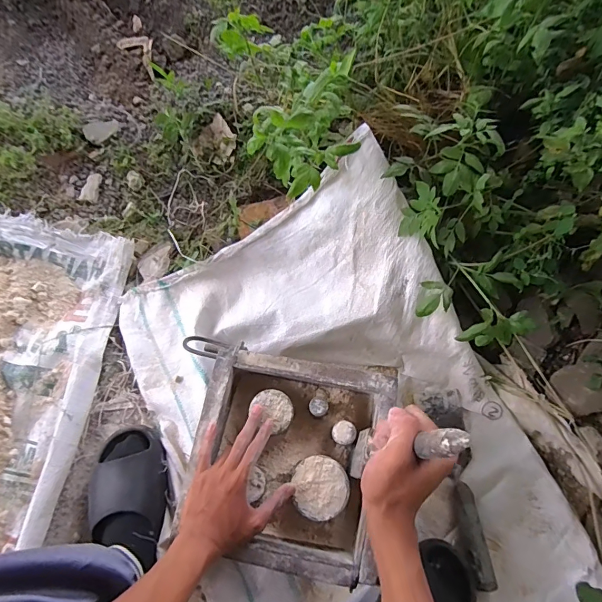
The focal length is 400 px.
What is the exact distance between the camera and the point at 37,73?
949mm

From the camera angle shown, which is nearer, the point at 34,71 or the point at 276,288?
the point at 276,288

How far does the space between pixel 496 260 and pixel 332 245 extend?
232 mm

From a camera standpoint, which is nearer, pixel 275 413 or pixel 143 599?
pixel 143 599

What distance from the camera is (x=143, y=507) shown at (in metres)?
0.540

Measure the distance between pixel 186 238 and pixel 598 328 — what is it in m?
0.706

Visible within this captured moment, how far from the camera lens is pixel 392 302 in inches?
23.78

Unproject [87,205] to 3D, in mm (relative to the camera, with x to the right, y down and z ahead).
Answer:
(-430, -192, 803)

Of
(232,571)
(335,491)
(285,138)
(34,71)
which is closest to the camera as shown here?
(285,138)

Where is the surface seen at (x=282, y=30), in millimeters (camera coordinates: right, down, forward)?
(-42, -629, 924)

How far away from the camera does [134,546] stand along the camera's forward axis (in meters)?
0.517

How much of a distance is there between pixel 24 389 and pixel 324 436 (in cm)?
49.3

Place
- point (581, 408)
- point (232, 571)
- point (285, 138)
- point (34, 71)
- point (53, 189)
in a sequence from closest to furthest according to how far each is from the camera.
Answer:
point (285, 138) → point (232, 571) → point (581, 408) → point (53, 189) → point (34, 71)

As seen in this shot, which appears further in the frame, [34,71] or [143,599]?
[34,71]

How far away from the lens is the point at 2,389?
0.650 metres

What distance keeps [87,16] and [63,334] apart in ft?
2.819

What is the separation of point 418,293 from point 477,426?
24.0 cm

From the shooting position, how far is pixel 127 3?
3.321 feet

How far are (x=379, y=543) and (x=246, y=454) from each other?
0.217 m

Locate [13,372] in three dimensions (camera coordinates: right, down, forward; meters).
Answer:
(-0.476, 0.118, 0.659)

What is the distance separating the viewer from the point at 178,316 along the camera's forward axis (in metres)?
0.681

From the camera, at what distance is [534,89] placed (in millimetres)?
635

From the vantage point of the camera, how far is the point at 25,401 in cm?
64.4
